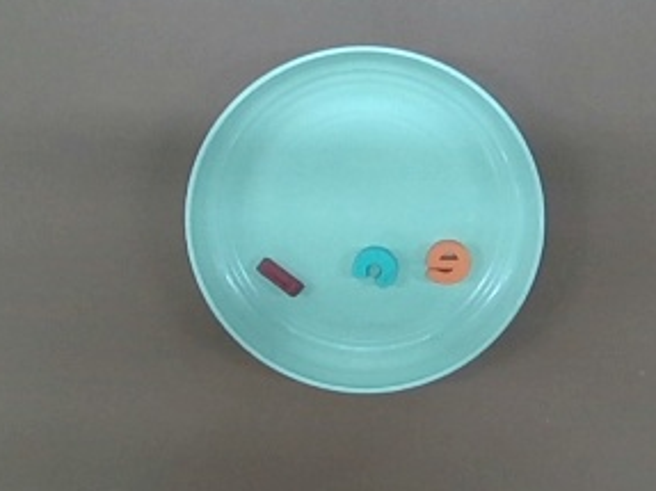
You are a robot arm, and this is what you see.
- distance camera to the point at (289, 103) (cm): 48.4
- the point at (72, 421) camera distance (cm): 55.8
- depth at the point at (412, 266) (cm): 51.3
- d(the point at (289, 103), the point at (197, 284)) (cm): 12.3
